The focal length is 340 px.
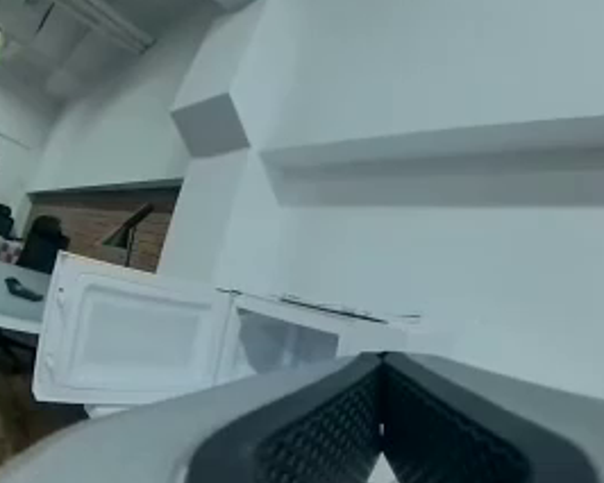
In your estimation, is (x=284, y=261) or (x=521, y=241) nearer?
(x=521, y=241)

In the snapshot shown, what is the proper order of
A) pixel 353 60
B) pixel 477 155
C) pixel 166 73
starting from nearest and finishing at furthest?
pixel 477 155 → pixel 353 60 → pixel 166 73

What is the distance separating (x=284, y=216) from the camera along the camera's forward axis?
4.202ft

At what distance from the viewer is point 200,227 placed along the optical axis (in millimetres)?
1261

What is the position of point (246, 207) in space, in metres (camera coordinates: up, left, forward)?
(0.115, 0.192, 1.198)

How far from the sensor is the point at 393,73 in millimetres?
903

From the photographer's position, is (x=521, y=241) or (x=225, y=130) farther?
(x=225, y=130)

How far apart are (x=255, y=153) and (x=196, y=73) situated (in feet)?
1.62

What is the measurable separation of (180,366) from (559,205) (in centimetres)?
93.0

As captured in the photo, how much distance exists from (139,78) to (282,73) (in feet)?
6.79

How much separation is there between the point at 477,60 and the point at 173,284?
0.90 meters

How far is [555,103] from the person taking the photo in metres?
0.58

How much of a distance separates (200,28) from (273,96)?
1.50 metres

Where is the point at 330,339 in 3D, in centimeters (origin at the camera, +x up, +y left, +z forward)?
(-26.6, -7.1, 93.1)

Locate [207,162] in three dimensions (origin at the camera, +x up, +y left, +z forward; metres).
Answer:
(0.309, 0.383, 1.368)

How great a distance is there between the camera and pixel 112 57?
11.759 ft

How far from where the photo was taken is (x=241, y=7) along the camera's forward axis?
1.32 metres

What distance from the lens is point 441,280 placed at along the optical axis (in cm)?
84.1

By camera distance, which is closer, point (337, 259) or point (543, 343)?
point (543, 343)

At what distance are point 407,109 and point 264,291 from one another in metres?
0.79

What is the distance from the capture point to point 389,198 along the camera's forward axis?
100.0 cm

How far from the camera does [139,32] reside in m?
2.80

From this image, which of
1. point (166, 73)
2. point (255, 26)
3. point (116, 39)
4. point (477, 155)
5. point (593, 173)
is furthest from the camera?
point (116, 39)
